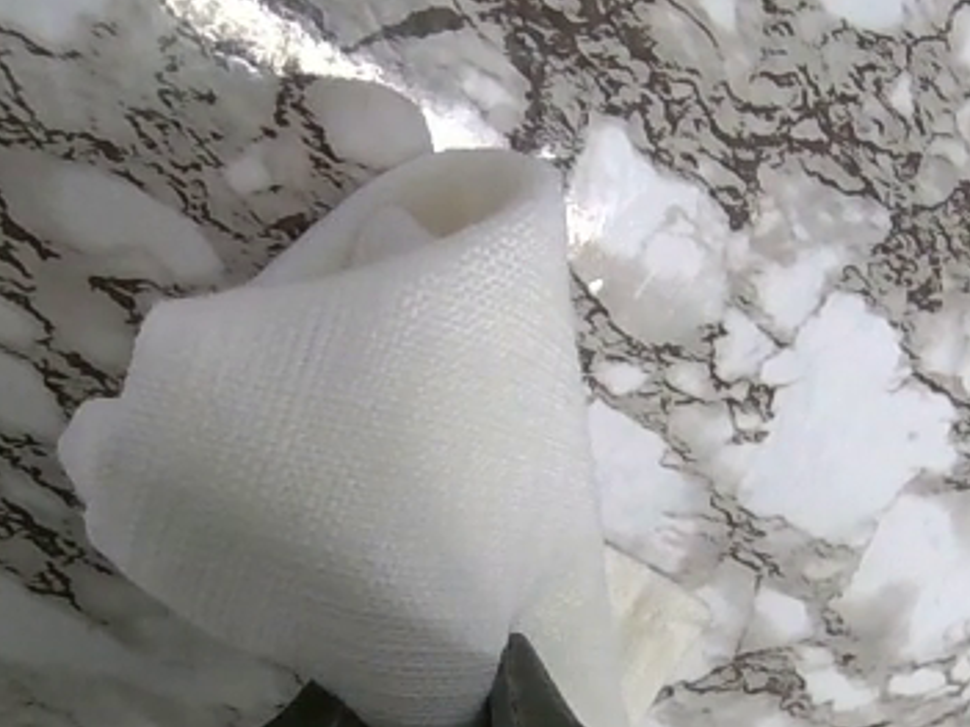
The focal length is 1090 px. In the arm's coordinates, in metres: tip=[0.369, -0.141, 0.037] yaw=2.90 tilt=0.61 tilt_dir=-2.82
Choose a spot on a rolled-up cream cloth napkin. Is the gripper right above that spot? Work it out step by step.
Rolled-up cream cloth napkin: pixel (341, 465)
Where the gripper would land: (373, 582)
Gap right in the image ≈ -0.016 m
Gap up in the image ≈ 0.041 m
Image right, in the arm's axes = (cos(yaw), sin(yaw)) = (cos(2.90), sin(2.90)) = (-0.971, 0.239)
Image up, in the arm's axes = (-sin(yaw), cos(yaw)) = (-0.239, -0.971)
Move = gap right * image right + gap up * image up = -0.016 * (-0.971, 0.239) + 0.041 * (-0.239, -0.971) = (0.006, -0.044) m
New position = tip + move = (0.369, -0.141) + (0.006, -0.044) = (0.375, -0.185) m
Distance to move = sqrt(0.006^2 + (-0.044)^2) = 0.044 m
Lined up (within 0.02 m)? 0.044 >= 0.02, so no
